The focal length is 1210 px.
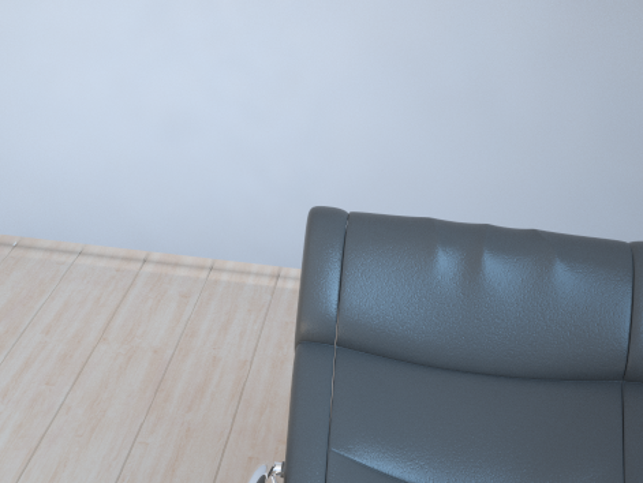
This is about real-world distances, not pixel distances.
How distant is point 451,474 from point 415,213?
6.80ft

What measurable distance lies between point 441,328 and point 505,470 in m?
0.30

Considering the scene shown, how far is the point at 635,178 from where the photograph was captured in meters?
4.18

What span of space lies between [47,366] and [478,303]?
1.75 meters

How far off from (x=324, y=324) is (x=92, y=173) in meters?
2.16

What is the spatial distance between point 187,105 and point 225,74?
18 centimetres

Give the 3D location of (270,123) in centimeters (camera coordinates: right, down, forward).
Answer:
(-18, -41, 423)

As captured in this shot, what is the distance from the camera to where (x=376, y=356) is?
2.45 meters

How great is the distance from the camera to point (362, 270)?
8.00 feet

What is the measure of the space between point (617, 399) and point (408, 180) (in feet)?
6.44

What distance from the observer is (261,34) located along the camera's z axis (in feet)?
13.5

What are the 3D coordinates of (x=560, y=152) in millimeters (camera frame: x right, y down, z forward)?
(814, -308, 4176)

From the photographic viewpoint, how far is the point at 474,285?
7.98 feet

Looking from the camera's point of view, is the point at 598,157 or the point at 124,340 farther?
the point at 598,157

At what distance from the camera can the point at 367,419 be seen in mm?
2341

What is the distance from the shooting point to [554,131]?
415cm

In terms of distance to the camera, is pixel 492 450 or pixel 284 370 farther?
pixel 284 370

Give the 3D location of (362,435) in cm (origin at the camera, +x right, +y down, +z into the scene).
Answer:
(8, 36, 232)

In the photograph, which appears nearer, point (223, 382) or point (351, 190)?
point (223, 382)

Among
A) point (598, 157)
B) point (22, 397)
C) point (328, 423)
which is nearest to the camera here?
point (328, 423)

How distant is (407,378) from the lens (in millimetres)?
2421

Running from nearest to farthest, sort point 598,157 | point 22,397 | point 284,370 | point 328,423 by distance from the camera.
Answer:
point 328,423
point 22,397
point 284,370
point 598,157

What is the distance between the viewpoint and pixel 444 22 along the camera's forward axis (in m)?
4.04
